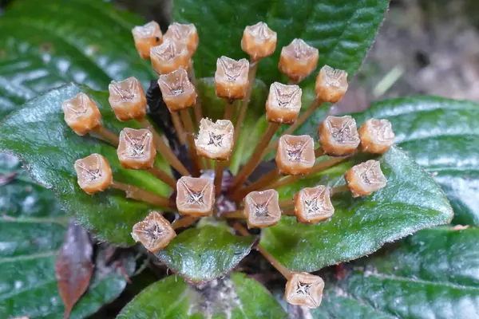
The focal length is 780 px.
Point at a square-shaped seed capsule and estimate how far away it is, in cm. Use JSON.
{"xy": [365, 178], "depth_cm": 12.8}
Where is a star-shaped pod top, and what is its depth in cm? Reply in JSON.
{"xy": [127, 99], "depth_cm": 12.8}
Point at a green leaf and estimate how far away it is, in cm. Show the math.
Location: (360, 215)
Edge pixels: (267, 249), (438, 187)
Apparent size = sqrt((438 - 267)^2 + (249 - 187)^2) = 182 px
Real size: about 3.1 cm
Distance from the camera = focal length * real size / apparent size = 780 * 3.1 / 182 = 13.3 cm
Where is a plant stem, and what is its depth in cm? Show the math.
Location: (255, 156)
Edge pixels: (232, 192), (276, 123)
Apparent size = sqrt((276 - 232)^2 + (192 - 123)^2) = 82 px
Real size: about 1.4 cm
Distance from the camera = focal length * real size / apparent size = 780 * 1.4 / 82 = 13.3 cm
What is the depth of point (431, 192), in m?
0.130
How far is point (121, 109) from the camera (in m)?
0.128
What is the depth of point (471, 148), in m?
0.152
